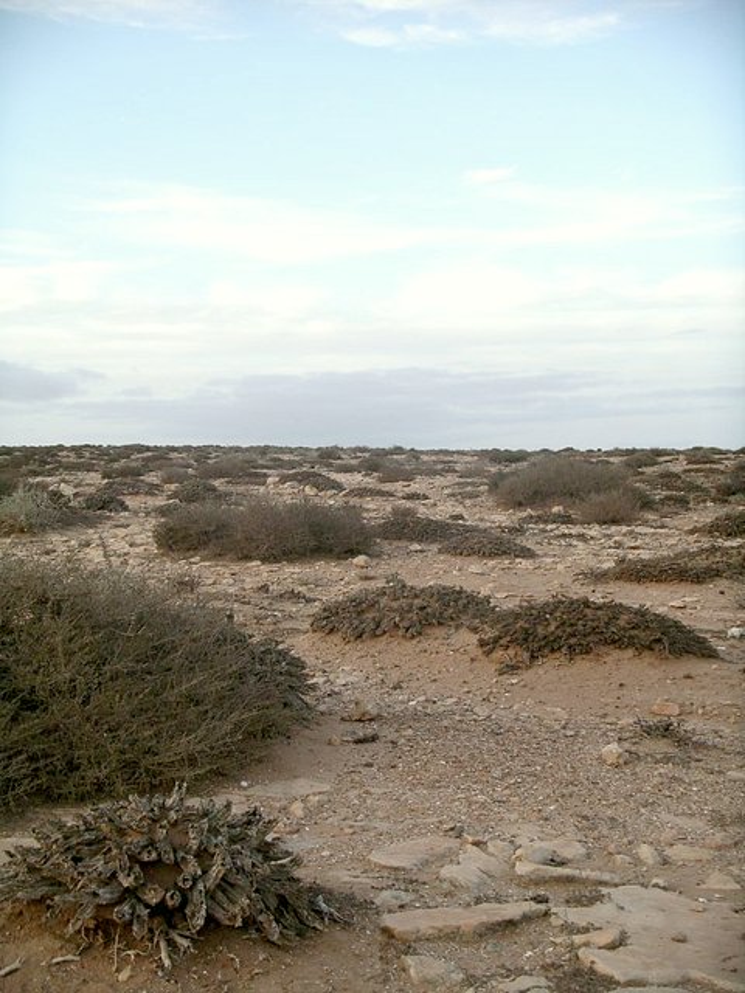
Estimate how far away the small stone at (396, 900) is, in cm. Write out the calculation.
Edges: (372, 901), (414, 898)
True size: about 15.2 cm
Apparent size = sqrt((414 - 372)^2 + (901 - 898)^2) = 42 px
Focal length: about 1040 px
Depth = focal length * true size / apparent size = 1040 * 15.2 / 42 = 376.4 cm
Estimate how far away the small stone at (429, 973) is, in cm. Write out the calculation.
Edges: (401, 963), (465, 980)
True size: about 20.7 cm
Apparent size = sqrt((465 - 401)^2 + (980 - 963)^2) = 66 px
Depth = focal length * true size / apparent size = 1040 * 20.7 / 66 = 326.2 cm
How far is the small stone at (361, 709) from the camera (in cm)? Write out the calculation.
Edges: (344, 712), (379, 715)
True size: about 22.4 cm
Apparent size = sqrt((379 - 344)^2 + (715 - 712)^2) = 35 px
Depth = focal length * true size / apparent size = 1040 * 22.4 / 35 = 665.6 cm
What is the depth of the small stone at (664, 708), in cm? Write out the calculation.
Edges: (650, 707), (682, 711)
True size: about 20.7 cm
Apparent size = sqrt((682 - 650)^2 + (711 - 707)^2) = 32 px
Depth = focal length * true size / apparent size = 1040 * 20.7 / 32 = 672.8 cm
